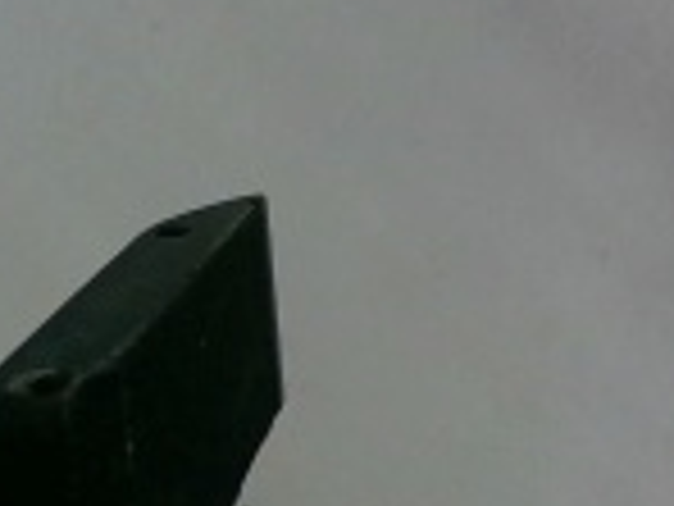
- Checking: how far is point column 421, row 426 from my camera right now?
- 8.0 in
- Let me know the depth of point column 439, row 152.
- 7.5 in
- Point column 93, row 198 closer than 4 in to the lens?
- no
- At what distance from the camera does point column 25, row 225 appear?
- 9.0 in
